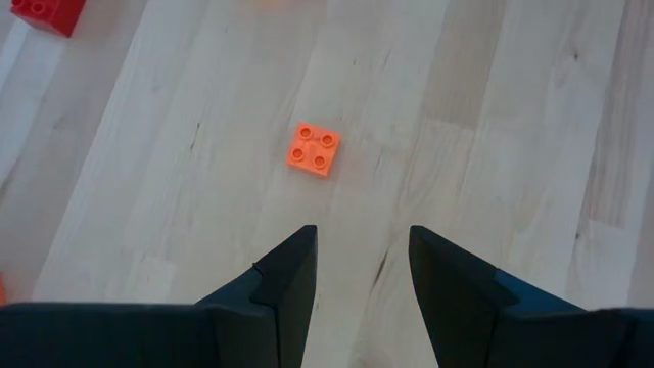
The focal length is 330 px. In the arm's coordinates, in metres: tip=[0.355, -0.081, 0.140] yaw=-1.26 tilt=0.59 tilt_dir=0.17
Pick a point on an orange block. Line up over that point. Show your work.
Orange block: pixel (314, 146)
Spot straight below the gripper: (327, 257)
Offset right in the picture ~ -0.011 m
Offset up in the picture ~ 0.076 m
Picture right, in the arm's axes = (cos(yaw), sin(yaw)) = (cos(-1.26), sin(-1.26)) = (0.306, -0.952)
Picture up, in the arm's axes = (-sin(yaw), cos(yaw)) = (0.952, 0.306)
Move = offset right * picture right + offset up * picture up = -0.011 * (0.306, -0.952) + 0.076 * (0.952, 0.306) = (0.069, 0.034) m
New position = tip + move = (0.355, -0.081) + (0.069, 0.034) = (0.424, -0.047) m
Length of the move = sqrt(0.069**2 + 0.034**2) = 0.077 m
Lined up before moving (within 0.02 m)? 0.077 >= 0.02, so no
